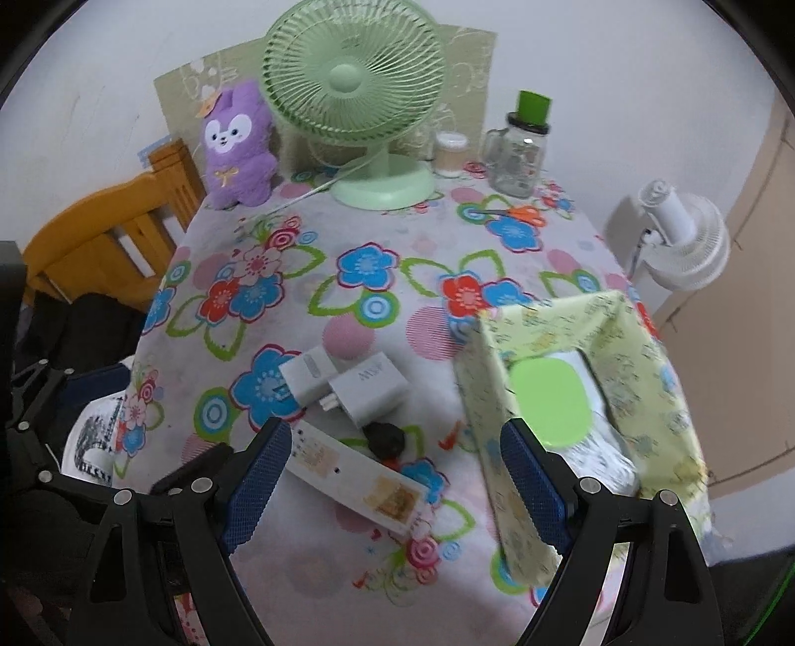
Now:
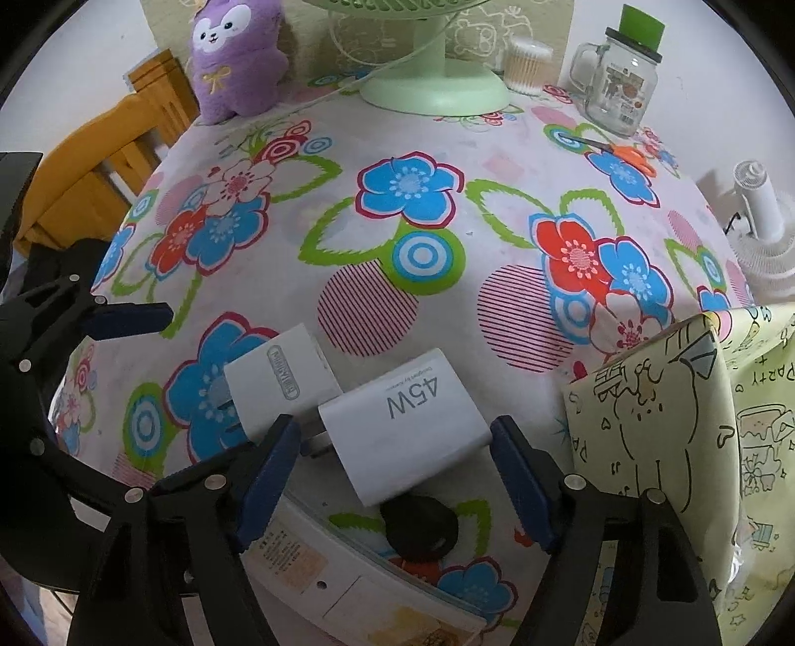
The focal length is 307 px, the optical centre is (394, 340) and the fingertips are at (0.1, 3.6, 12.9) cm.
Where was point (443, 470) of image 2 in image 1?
[392, 408]
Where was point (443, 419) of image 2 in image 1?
[387, 381]
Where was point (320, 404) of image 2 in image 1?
[329, 380]
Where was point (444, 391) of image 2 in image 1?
[386, 368]
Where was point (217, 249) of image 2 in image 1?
[253, 307]
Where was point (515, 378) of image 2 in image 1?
[428, 364]
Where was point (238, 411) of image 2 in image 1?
[289, 386]
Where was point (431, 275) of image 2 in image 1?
[381, 317]
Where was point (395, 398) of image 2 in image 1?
[362, 373]
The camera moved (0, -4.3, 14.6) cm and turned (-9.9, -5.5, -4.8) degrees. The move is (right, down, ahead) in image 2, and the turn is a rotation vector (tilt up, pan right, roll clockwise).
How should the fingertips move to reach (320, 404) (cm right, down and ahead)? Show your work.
Match in image 1: (329, 380)
Lens distortion: small
Without the rotation = (329, 380) rotated by (9.9, 5.5, 4.8) degrees = (359, 322)
Disparity in y = 322 - 404 = -82 px
Pixels from centre = 322 - 340 = -18 px
Depth = (focal length · move down - pixels from centre · move ahead) / disparity = (307 · (-4.3) - (-18) · 14.6) / (-82) = (-1320.1 - (-262.8)) / (-82) = -1057.3 / (-82) = 12.9 cm
Right of the camera ≈ -3.3 cm
Down from the camera ≈ 2.8 cm
Offset = (right, down, depth) - fingertips = (-3.3, 2.8, 12.9) - (0.1, 3.6, 12.9) = (-3.4, -0.8, 0.0) cm
Would the fingertips close on that exact spot? maybe
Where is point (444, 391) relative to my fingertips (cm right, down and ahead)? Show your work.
Match in image 1: (386, 368)
Lens distortion: small
Without the rotation = (386, 368) rotated by (9.9, 5.5, 4.8) degrees = (415, 315)
Disparity in y = 315 - 391 = -76 px
Pixels from centre = 315 - 340 = -25 px
Depth = (focal length · move down - pixels from centre · move ahead) / disparity = (307 · (-4.3) - (-25) · 14.6) / (-76) = (-1320.1 - (-365)) / (-76) = -955.1 / (-76) = 12.6 cm
Right of the camera = (x - centre x) · depth / focal length = (444 - 394) · 12.6 / 307 = 2.1 cm
Down from the camera = (y - centre y) · depth / focal length = (391 - 340) · 12.6 / 307 = 2.1 cm
Offset = (right, down, depth) - fingertips = (2.1, 2.1, 12.6) - (0.1, 3.6, 12.9) = (2.0, -1.5, -0.3) cm
Would the fingertips close on that exact spot? maybe
